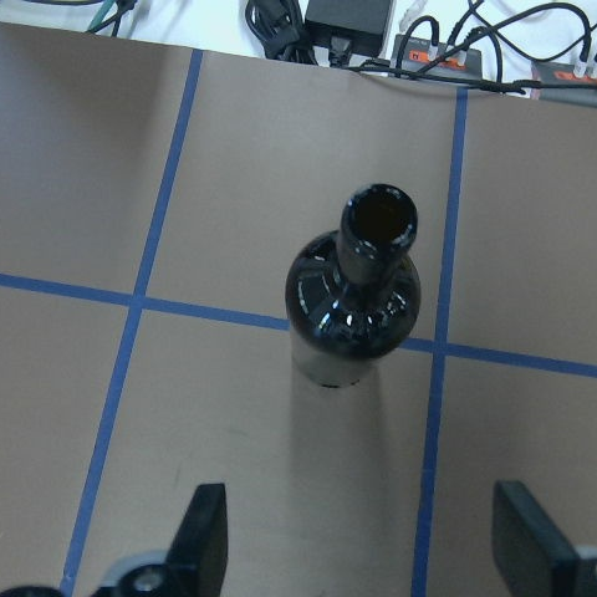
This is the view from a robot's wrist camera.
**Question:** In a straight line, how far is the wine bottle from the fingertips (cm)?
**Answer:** 12.1 centimetres

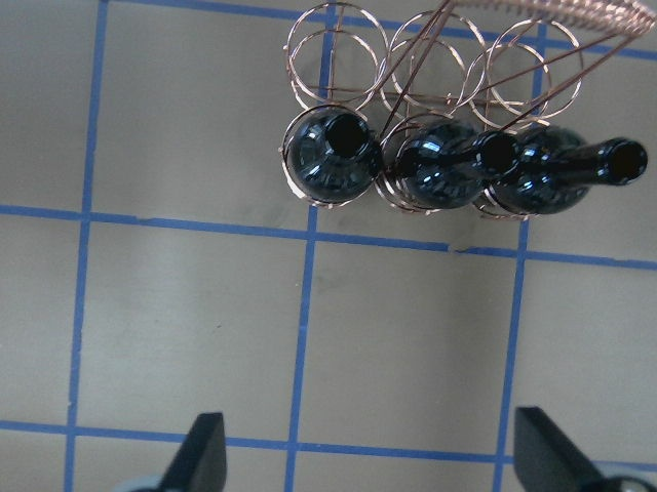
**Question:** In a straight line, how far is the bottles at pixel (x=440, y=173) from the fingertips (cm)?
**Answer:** 22.1 centimetres

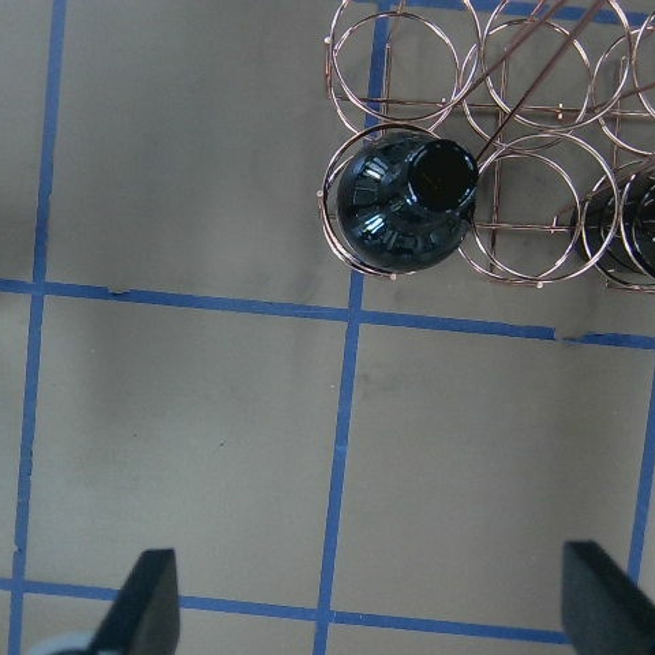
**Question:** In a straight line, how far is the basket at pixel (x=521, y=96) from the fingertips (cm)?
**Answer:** 41.2 centimetres

